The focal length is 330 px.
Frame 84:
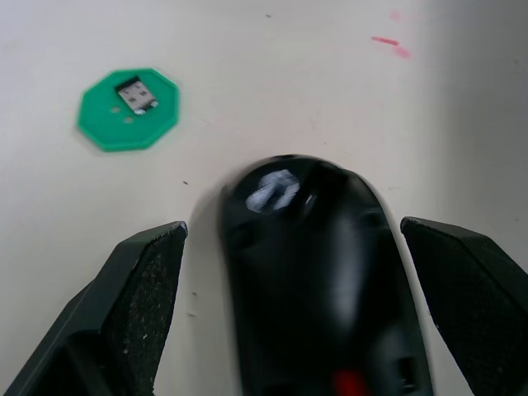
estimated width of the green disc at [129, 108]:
2 inches.
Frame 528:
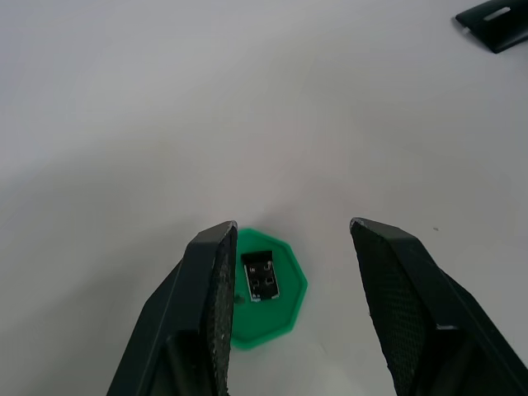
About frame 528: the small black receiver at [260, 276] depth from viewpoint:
5 inches.
